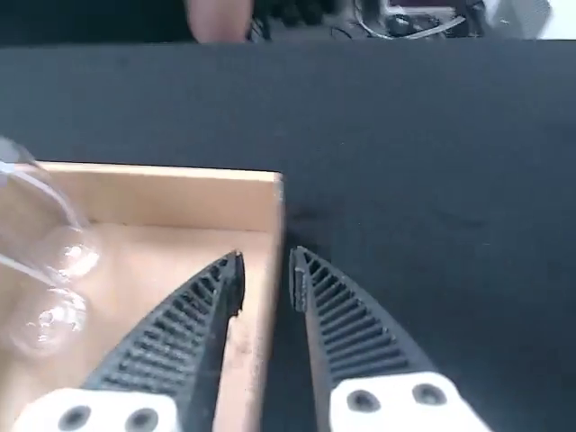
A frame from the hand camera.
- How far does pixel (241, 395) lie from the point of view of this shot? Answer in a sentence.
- It's roughly 19.6 cm from the lens.
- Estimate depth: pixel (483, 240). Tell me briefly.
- Maybe 23.3 cm.
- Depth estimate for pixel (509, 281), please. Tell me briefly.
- About 21.9 cm from the camera.
